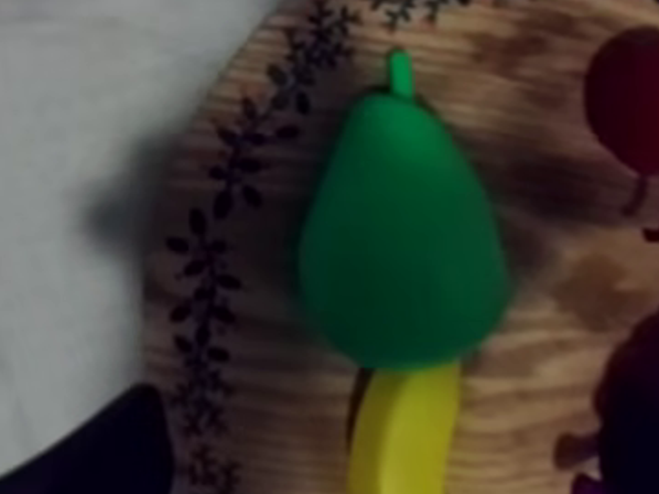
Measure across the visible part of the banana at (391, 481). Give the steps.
Actual span ≈ 3.3 cm
Opposite edges: (346, 487), (446, 476)
Span in pixels = √((446 - 346)² + (487 - 476)²) = 101 px
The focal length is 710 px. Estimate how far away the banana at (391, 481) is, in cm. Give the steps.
Distance from the camera = focal length · actual span / span in pixels = 710 · 3.3 / 101 = 23.2 cm
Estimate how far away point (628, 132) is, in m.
0.21
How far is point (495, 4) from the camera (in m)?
0.22
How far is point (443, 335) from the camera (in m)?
0.20
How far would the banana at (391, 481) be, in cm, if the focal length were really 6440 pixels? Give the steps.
Distance from the camera = focal length · actual span / span in pixels = 6440 · 3.3 / 101 = 210.4 cm
